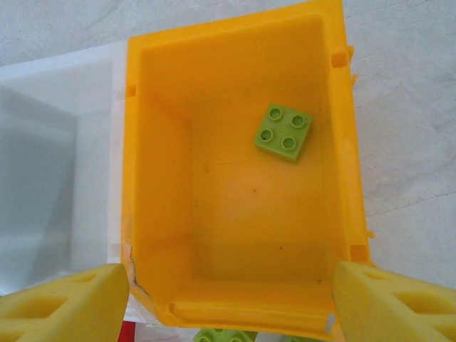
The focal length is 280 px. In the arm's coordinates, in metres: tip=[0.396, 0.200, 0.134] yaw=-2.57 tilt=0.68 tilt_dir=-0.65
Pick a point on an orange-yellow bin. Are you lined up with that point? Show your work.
Orange-yellow bin: at (236, 231)
Where the gripper would land if it went straight down: (270, 246)
Offset right in the picture ≈ -0.024 m
Offset up in the picture ≈ 0.011 m
Picture right, in the arm's axes = (cos(yaw), sin(yaw)) = (cos(-2.57), sin(-2.57)) = (-0.841, -0.541)
Picture up, in the arm's axes = (-sin(yaw), cos(yaw)) = (0.541, -0.841)
Move = offset right × picture right + offset up × picture up = -0.024 × (-0.841, -0.541) + 0.011 × (0.541, -0.841) = (0.026, 0.004) m
Goal = tip + move = (0.396, 0.200) + (0.026, 0.004) = (0.422, 0.204) m
Distance to move = √(0.026² + 0.004²) = 0.026 m
Lined up (within 0.02 m)? 0.026 ≥ 0.02, so no
